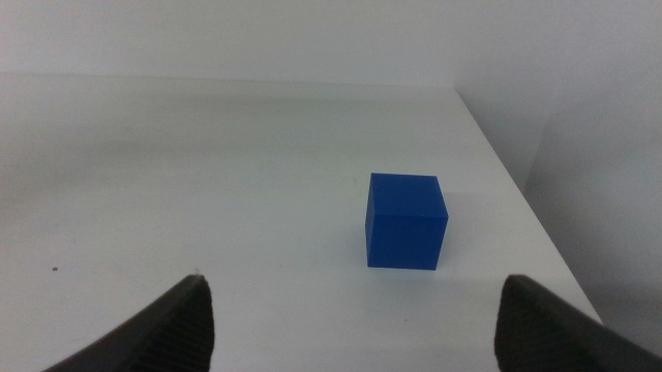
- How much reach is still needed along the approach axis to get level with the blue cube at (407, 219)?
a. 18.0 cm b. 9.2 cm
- a
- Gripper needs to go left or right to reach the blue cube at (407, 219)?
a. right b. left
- a
